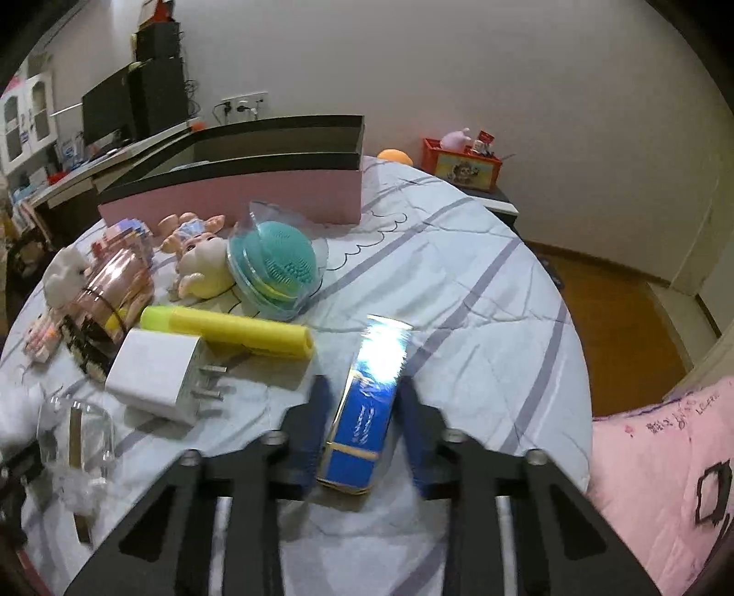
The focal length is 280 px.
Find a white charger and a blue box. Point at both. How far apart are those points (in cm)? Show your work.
White charger: at (161, 373), depth: about 10.1 cm
Blue box: at (355, 439), depth: about 9.3 cm
Gap across the image: about 8.8 cm
Depth gap = 10.1 - 9.3 = 0.8 cm
Distance = sqrt(gap across the image^2 + depth gap^2) = sqrt(8.8^2 + 0.8^2) = 8.8 cm
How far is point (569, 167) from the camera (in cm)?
108.4
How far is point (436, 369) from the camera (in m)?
0.13
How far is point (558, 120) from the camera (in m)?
0.91
